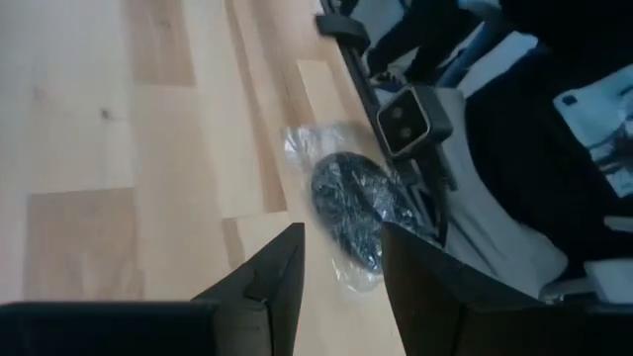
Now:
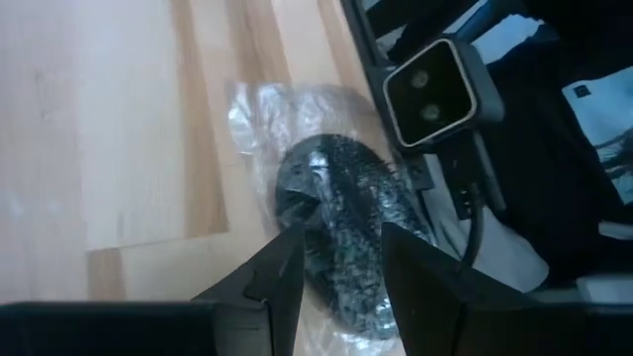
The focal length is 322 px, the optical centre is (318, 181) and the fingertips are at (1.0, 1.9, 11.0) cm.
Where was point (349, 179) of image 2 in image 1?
[356, 178]
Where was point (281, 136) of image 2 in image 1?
[312, 155]
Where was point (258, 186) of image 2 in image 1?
[301, 184]
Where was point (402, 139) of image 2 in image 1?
[390, 151]
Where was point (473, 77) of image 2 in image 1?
[428, 109]
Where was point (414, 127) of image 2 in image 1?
[397, 142]
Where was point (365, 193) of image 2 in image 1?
[367, 186]
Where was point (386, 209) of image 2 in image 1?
[382, 195]
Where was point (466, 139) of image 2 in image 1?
[430, 148]
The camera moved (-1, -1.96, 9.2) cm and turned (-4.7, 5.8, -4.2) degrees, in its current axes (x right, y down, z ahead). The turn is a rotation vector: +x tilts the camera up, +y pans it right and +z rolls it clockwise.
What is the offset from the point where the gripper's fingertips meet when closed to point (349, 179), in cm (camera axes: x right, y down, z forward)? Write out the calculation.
In image 1: (356, 178)
Lens distortion: small
With the camera's turn undone = (356, 178) rotated by (4.7, -5.8, 4.2) degrees = (324, 153)
Shift in y = 153 - 179 = -26 px
Pixels from centre = 153 - 181 = -28 px
Depth = (focal length × move down - pixels from centre × move ahead) / shift = (322 × (-1.96) - (-28) × 9.2) / (-26) = (-631.12 - (-257.6)) / (-26) = -373.52 / (-26) = 14.4 cm
Right of the camera = (x - centre x) × depth / focal length = (349 - 318) × 14.4 / 322 = 1.4 cm
Down from the camera = (y - centre y) × depth / focal length = (179 - 181) × 14.4 / 322 = -0.1 cm
Offset = (right, down, depth) - fingertips = (1.4, -0.1, 14.4) - (1.0, 1.9, 11.0) = (0.4, -2.0, 3.4) cm
Would the fingertips close on that exact spot? no
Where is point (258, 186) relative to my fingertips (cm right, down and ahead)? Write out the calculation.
In image 1: (301, 184)
Lens distortion: small
With the camera's turn undone = (301, 184) rotated by (4.7, -5.8, 4.2) degrees = (269, 155)
Shift in y = 155 - 186 = -31 px
Pixels from centre = 155 - 181 = -26 px
Depth = (focal length × move down - pixels from centre × move ahead) / shift = (322 × (-1.96) - (-26) × 9.2) / (-31) = (-631.12 - (-239.2)) / (-31) = -391.92 / (-31) = 12.6 cm
Right of the camera = (x - centre x) × depth / focal length = (258 - 318) × 12.6 / 322 = -2.3 cm
Down from the camera = (y - centre y) × depth / focal length = (186 - 181) × 12.6 / 322 = 0.2 cm
Offset = (right, down, depth) - fingertips = (-2.3, 0.2, 12.6) - (1.0, 1.9, 11.0) = (-3.3, -1.7, 1.6) cm
Would the fingertips close on that exact spot? no
